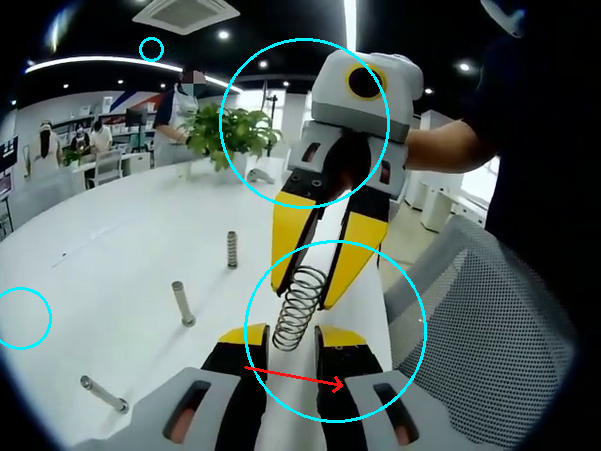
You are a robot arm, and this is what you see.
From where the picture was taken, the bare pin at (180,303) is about 16.6 centimetres away.
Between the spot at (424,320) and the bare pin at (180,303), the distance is 29.6 centimetres.
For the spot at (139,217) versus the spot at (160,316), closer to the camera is the spot at (160,316).
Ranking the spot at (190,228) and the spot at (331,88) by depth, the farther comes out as the spot at (190,228).
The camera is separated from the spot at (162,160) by 114.0 centimetres.
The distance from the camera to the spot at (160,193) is 56.3 centimetres.
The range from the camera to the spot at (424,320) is 21.0 centimetres.
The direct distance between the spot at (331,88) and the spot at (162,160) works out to 150.2 centimetres.
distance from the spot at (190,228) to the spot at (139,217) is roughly 17.6 centimetres
